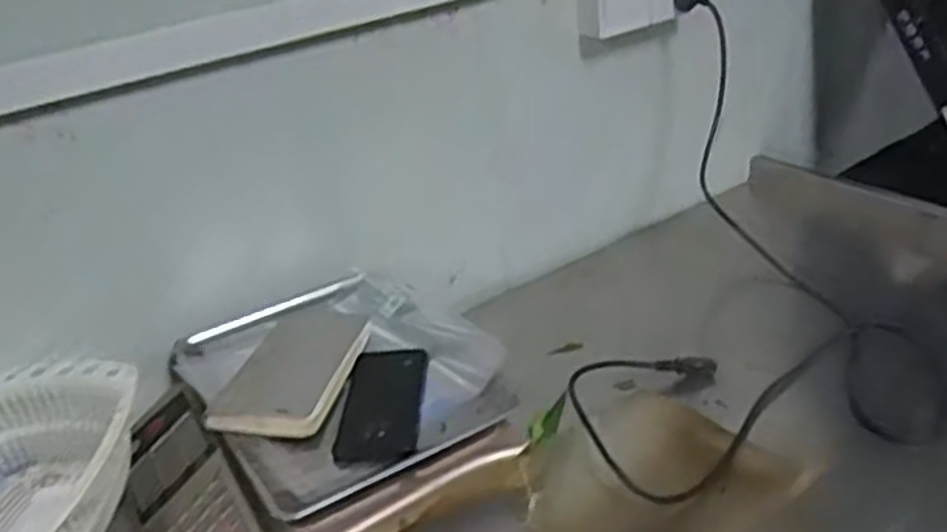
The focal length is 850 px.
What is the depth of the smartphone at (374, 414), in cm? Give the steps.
Edges: (388, 350), (372, 462)
Physical size across the line of sight ≈ 10.5 cm
Size in the image = √((388 - 372)² + (462 - 350)²) = 113 px
Depth = focal length · physical size / size in the image = 850 · 10.5 / 113 = 79.0 cm
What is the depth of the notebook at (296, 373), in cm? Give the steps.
Edges: (206, 427), (368, 319)
Physical size across the line of sight ≈ 18.9 cm
Size in the image = √((368 - 206)² + (427 - 319)²) = 195 px
Depth = focal length · physical size / size in the image = 850 · 18.9 / 195 = 82.4 cm
